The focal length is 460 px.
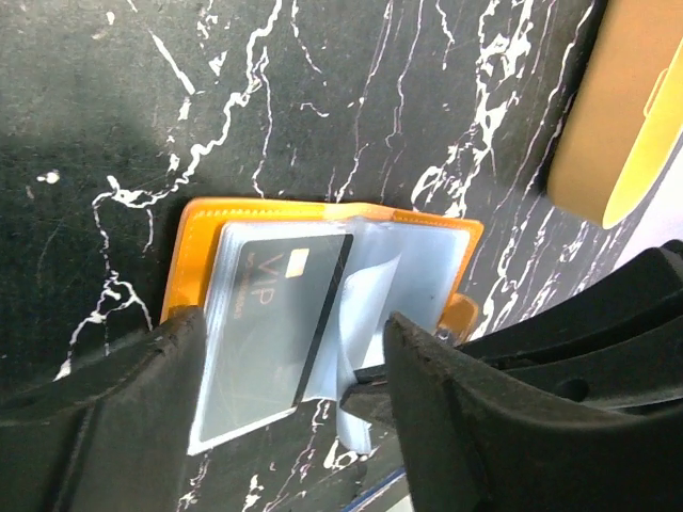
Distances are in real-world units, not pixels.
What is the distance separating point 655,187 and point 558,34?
0.467 metres

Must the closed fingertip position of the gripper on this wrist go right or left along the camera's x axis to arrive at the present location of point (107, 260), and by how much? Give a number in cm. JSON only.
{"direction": "left", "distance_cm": 5.0}

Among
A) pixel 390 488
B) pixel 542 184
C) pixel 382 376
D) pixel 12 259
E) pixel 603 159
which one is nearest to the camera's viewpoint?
pixel 12 259

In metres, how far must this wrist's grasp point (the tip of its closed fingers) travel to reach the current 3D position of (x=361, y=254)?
0.056

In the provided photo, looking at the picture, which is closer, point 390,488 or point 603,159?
point 603,159

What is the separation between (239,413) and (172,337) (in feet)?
0.296

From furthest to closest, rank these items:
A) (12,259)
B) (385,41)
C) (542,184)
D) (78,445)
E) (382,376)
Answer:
(542,184)
(382,376)
(385,41)
(12,259)
(78,445)

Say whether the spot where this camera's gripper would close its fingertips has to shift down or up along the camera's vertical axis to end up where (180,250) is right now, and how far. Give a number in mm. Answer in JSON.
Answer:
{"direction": "up", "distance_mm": 21}

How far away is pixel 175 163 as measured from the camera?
12.6cm

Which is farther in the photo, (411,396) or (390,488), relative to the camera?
(390,488)

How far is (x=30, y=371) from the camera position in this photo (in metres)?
0.122

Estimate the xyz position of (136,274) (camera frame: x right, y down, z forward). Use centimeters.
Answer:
(-6.2, 0.6, 13.3)

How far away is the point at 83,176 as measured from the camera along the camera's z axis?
11.0 cm

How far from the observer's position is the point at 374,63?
16.4cm

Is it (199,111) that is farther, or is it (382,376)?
(382,376)

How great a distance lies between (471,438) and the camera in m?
0.073

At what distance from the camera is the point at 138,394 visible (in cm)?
8.3

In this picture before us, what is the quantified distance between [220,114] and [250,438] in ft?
0.517

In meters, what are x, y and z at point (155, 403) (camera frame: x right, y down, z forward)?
(-0.039, 0.031, 0.093)

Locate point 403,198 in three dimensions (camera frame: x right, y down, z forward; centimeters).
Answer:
(2.8, -2.6, 21.6)

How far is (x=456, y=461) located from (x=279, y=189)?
0.106m

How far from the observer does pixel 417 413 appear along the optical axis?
0.343 feet

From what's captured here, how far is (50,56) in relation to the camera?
0.094m

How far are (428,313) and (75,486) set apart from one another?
7.97 inches

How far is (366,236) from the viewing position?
0.193 m

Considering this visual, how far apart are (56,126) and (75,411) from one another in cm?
7.0

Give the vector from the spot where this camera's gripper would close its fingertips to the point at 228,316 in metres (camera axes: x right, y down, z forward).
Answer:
(-0.023, 0.002, 0.010)
